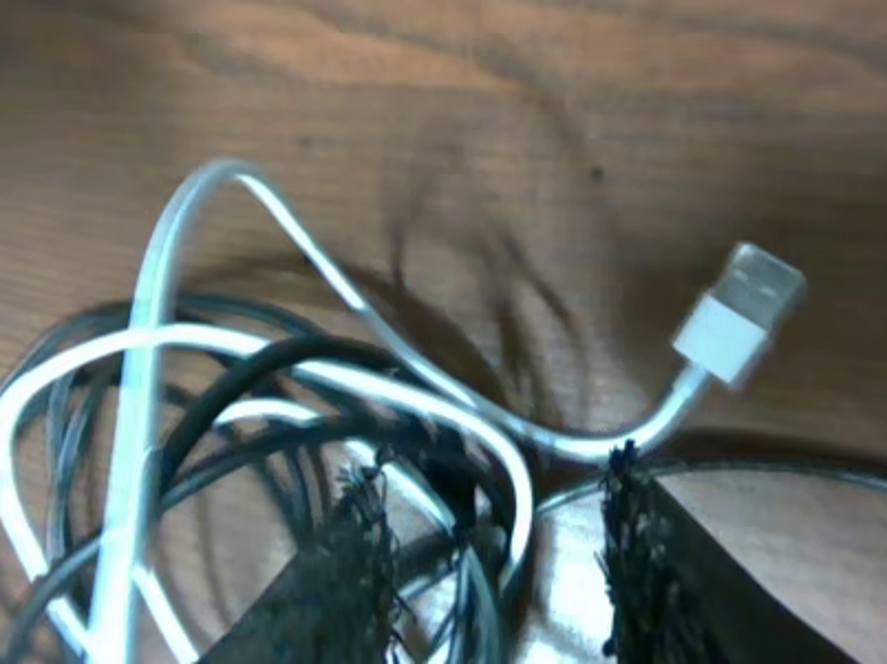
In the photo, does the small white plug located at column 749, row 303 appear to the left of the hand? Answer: no
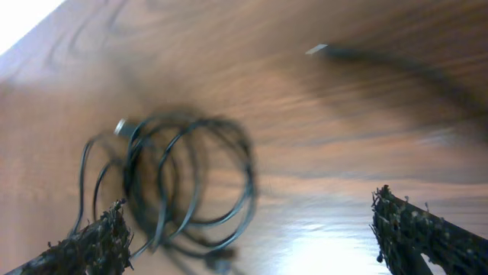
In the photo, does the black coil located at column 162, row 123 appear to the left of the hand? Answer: yes
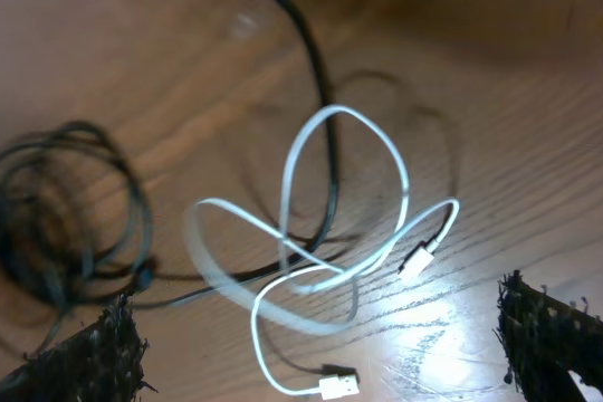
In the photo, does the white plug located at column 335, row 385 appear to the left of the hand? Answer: no
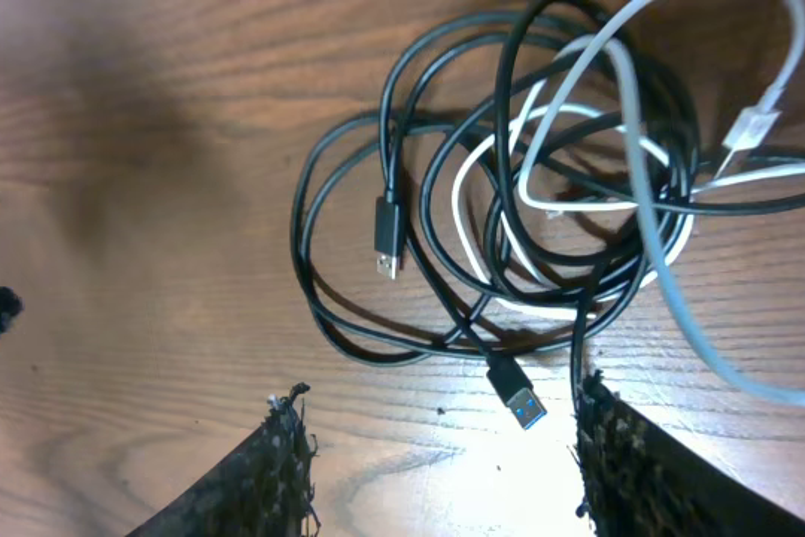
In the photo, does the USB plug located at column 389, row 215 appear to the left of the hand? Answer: yes
